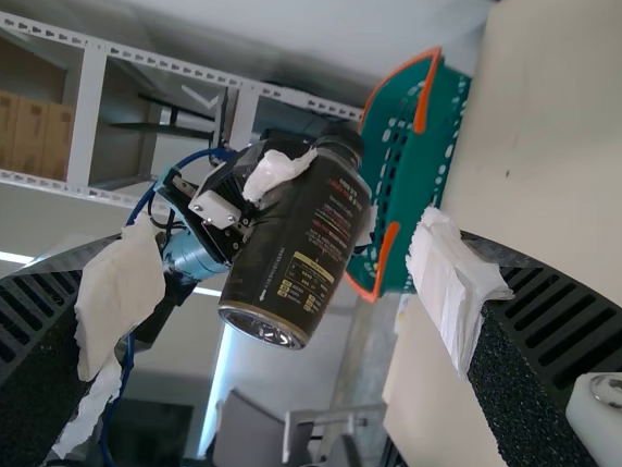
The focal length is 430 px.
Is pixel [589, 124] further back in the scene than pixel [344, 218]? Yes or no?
yes

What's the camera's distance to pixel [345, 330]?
114.7 in

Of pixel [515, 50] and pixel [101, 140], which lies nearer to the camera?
pixel [515, 50]

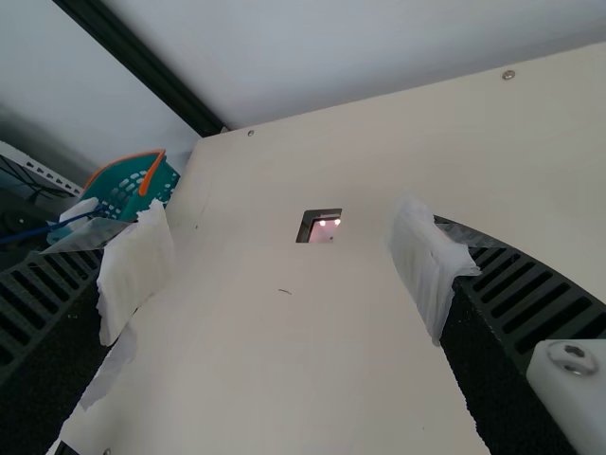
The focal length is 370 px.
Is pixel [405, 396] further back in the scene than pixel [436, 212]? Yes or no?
no

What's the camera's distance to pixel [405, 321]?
15.0 in

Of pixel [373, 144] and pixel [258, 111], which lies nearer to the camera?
pixel [373, 144]

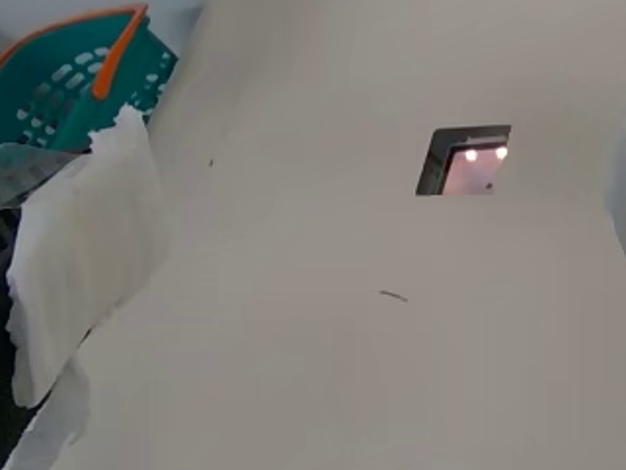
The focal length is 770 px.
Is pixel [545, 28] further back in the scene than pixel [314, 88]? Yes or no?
no

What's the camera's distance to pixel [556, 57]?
18.9 in

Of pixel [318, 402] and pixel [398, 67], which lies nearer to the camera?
pixel [318, 402]

